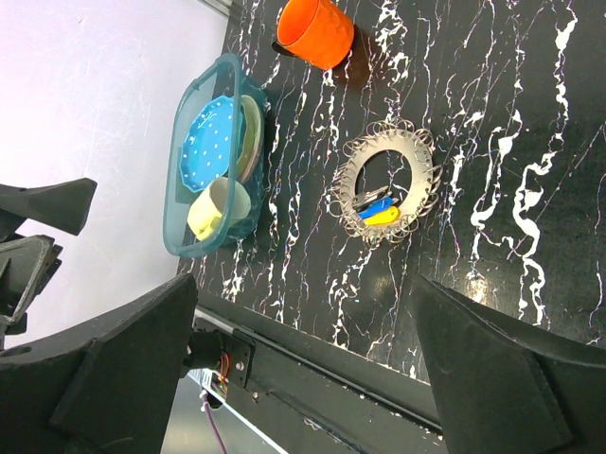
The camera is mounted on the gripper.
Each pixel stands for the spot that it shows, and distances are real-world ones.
The distance of point (574, 201) from point (365, 164) is about 9.6 inches.
Of point (68, 257) and point (530, 263), the one with the larger depth is point (68, 257).
Of the two, point (379, 415) and point (83, 96), the one nearest the camera is point (379, 415).
As the crow flies, point (83, 96) to point (68, 257) is 13.1 inches.
Between point (365, 164) and point (574, 201), the one lying at greater depth is point (365, 164).
Along the camera's viewing axis, point (311, 273) is 21.1 inches out.
From point (379, 415) to point (311, 273) it is 8.0 inches.
